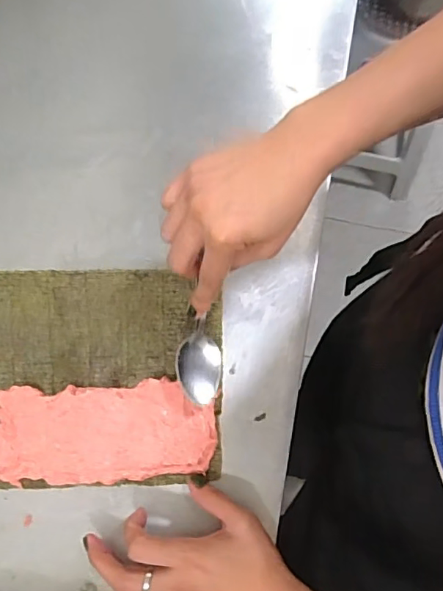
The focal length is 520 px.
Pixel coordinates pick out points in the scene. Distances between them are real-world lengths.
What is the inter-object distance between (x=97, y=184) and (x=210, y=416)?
10.07 inches

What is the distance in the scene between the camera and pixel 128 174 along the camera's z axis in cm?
52.4

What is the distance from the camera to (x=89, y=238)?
500 mm

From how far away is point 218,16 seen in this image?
23.46 inches

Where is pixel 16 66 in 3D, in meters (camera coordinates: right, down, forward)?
(-0.217, -0.232, 0.567)

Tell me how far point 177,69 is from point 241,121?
9.2cm

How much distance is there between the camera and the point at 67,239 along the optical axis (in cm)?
49.5

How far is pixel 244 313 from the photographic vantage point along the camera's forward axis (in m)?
0.47

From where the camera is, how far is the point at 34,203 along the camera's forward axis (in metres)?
0.51

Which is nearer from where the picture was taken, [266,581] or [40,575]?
[266,581]

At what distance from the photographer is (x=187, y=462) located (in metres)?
0.41

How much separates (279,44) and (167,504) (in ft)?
1.58

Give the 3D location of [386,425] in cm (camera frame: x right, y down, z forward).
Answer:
(11.2, 9.3, 34.9)

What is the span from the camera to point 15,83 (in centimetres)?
56.2

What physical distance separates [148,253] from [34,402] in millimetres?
170

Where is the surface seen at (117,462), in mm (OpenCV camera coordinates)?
(-87, 141, 410)

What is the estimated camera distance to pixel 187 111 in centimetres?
55.6

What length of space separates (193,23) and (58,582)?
0.56 m

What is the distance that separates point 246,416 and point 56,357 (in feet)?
0.58
